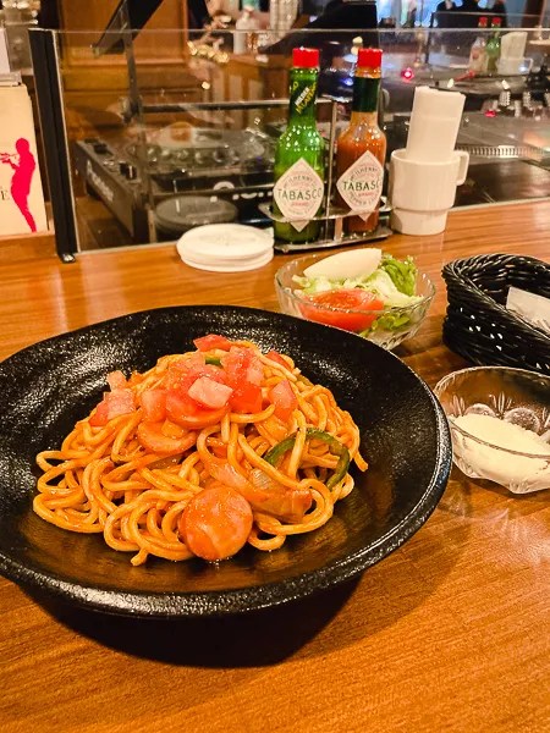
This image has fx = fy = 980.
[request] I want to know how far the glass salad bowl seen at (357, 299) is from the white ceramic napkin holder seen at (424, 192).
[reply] 24.0 centimeters
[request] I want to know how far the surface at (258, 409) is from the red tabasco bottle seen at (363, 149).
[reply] 30.9 centimeters
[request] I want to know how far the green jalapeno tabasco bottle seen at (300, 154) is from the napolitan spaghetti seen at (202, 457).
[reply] 32.7 centimeters
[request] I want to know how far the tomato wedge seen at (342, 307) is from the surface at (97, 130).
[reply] 32.5 centimeters
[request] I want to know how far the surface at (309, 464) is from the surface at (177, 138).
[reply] 41.3 centimeters
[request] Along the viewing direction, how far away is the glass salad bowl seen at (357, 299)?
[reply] 58.8 centimeters
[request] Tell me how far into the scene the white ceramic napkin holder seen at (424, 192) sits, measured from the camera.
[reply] 79.3 centimeters
